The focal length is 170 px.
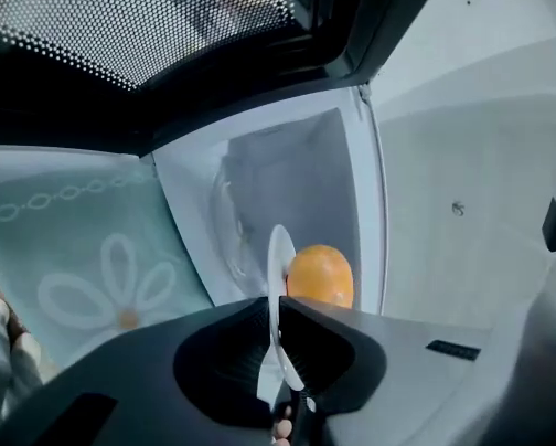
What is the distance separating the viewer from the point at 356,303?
8.01 inches

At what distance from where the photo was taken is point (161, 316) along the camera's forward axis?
5.54 inches

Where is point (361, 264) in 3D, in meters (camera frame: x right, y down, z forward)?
(0.097, 0.048, 0.181)

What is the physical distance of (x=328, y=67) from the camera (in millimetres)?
88

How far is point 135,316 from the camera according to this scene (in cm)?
11.1

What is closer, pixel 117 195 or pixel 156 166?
pixel 117 195

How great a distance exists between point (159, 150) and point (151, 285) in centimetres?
14.4

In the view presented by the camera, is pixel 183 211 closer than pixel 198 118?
No

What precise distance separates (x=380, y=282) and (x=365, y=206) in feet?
0.338

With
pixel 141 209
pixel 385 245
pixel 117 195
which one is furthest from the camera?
pixel 385 245

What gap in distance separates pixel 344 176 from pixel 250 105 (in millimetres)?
108

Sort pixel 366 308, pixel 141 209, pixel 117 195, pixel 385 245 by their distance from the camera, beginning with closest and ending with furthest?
pixel 117 195 < pixel 141 209 < pixel 385 245 < pixel 366 308

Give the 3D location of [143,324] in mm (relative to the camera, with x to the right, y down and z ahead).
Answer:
(-126, 98, 118)

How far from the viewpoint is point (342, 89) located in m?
0.121

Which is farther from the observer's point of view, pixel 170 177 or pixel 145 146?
pixel 170 177

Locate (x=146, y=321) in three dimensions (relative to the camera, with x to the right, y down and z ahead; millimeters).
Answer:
(-125, 97, 121)

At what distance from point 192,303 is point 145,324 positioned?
0.074m

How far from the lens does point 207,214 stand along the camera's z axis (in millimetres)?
180

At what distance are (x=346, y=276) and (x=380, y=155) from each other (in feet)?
0.380

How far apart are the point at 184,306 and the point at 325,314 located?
181 millimetres

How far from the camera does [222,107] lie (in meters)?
0.114

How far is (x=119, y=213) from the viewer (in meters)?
0.116

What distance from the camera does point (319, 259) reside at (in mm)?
134
